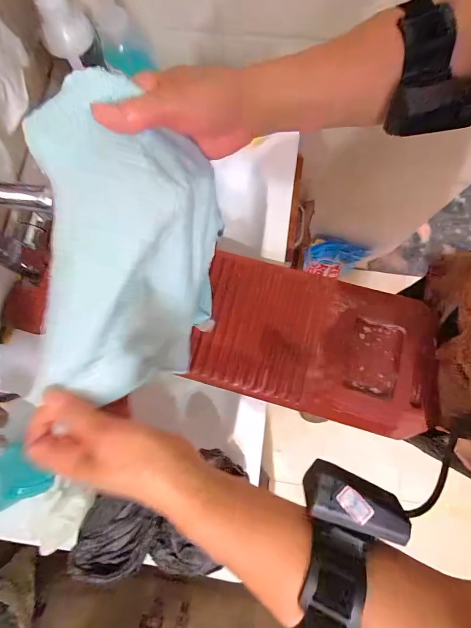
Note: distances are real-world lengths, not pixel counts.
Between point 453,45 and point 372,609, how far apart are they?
0.40m

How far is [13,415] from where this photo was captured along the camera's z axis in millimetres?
454

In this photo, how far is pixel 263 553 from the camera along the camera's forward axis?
0.676 feet

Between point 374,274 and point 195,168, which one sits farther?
point 374,274

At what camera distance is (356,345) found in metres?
0.46

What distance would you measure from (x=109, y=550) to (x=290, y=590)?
0.892 feet

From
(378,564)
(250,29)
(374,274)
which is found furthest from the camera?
(374,274)

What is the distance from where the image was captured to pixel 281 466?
47.80 inches

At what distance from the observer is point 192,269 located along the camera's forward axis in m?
0.34

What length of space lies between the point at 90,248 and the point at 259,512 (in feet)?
0.78

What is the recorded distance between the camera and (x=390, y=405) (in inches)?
17.19

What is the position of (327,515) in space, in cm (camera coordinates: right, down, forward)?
(6.3, 13.8, 21.1)

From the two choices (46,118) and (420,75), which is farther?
(420,75)

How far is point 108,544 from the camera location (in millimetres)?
364

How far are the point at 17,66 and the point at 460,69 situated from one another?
457 mm

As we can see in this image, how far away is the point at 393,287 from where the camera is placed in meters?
1.34

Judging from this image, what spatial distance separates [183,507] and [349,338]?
33.9cm

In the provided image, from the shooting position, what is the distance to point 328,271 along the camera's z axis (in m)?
1.25

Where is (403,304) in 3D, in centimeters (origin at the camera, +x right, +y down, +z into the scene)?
(25.3, -1.5, 46.4)

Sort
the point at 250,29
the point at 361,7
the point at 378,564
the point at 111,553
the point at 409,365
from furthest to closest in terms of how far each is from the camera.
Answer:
1. the point at 250,29
2. the point at 361,7
3. the point at 409,365
4. the point at 111,553
5. the point at 378,564

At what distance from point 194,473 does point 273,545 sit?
0.231 ft

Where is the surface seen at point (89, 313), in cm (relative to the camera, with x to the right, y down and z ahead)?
(-11.7, 0.0, 24.4)

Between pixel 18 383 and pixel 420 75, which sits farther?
pixel 18 383
